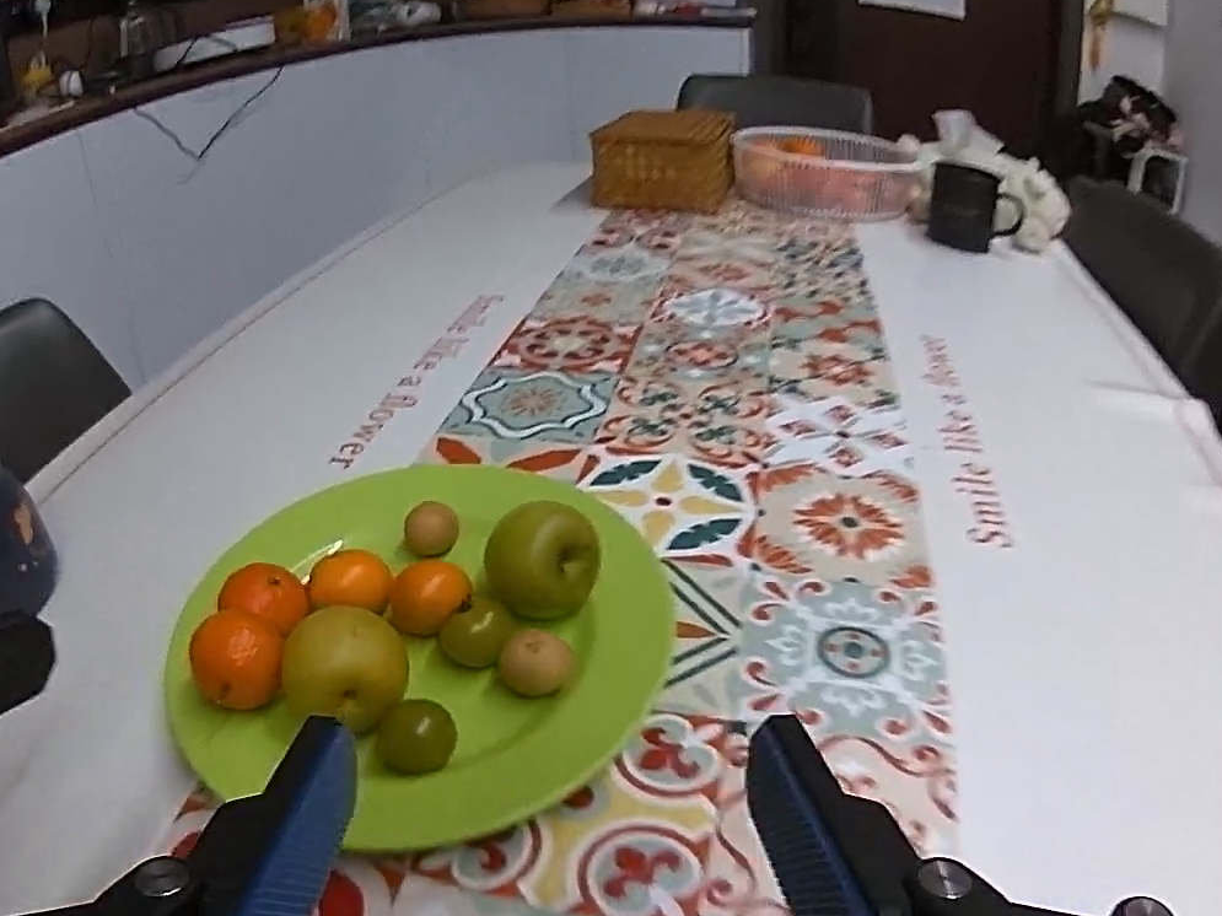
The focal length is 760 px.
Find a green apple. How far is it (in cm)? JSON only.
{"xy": [543, 550], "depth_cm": 31.0}
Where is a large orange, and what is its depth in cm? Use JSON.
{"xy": [236, 651], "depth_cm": 27.3}
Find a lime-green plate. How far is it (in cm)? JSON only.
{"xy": [523, 755], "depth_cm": 26.7}
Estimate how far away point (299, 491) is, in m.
0.44
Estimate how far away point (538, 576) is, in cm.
31.0
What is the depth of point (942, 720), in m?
0.28
